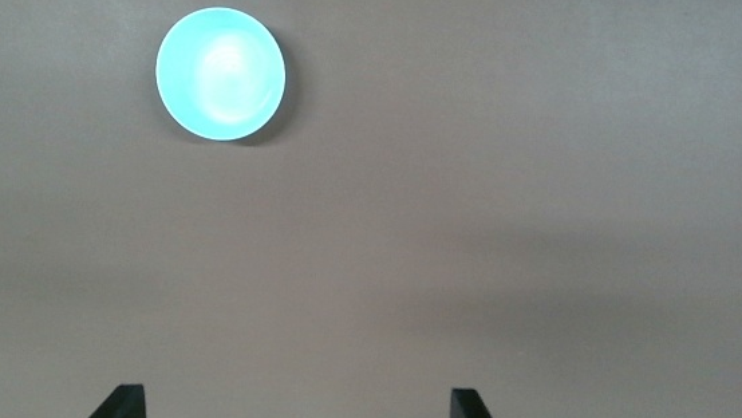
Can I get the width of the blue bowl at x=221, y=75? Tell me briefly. The breadth of the blue bowl at x=221, y=75 is about 12.1 cm.
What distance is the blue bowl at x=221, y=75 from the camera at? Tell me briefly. Looking through the camera, the blue bowl at x=221, y=75 is about 50.6 cm away.
